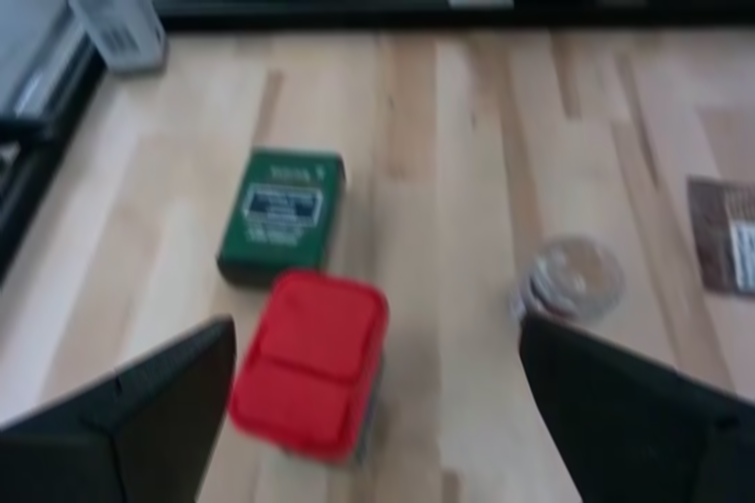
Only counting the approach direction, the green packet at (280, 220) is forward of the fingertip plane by 149mm.
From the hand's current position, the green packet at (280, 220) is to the left.
